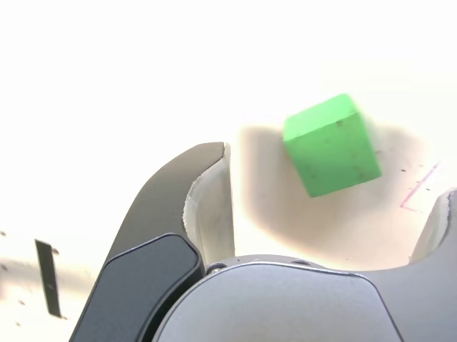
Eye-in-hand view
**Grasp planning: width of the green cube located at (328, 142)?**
Something like 1.6 inches.

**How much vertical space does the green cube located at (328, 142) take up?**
Its top is 1.4 inches up.

